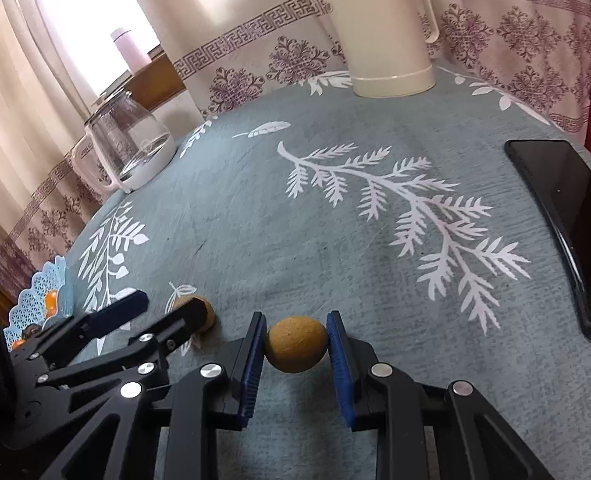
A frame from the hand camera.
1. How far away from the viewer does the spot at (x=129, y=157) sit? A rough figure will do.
45 cm.
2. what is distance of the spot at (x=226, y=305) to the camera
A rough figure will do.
17 cm.
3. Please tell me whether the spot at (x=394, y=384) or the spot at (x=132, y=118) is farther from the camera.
The spot at (x=132, y=118).
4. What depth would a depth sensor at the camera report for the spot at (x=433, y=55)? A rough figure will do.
44 cm.
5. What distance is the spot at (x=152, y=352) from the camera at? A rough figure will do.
10 cm.
